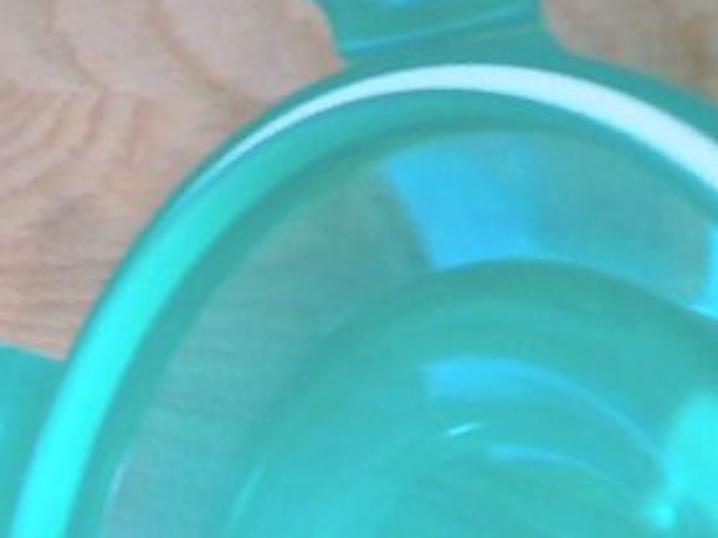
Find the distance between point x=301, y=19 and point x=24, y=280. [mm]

approx 82 millimeters

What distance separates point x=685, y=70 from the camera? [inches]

Looks like 7.4 inches.

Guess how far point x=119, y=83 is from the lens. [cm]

It's roughly 27.0 centimeters from the lens.

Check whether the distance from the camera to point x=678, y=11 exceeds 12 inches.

no

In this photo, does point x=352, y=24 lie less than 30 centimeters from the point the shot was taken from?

yes

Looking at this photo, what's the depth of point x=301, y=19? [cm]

It's 23.8 centimeters away.

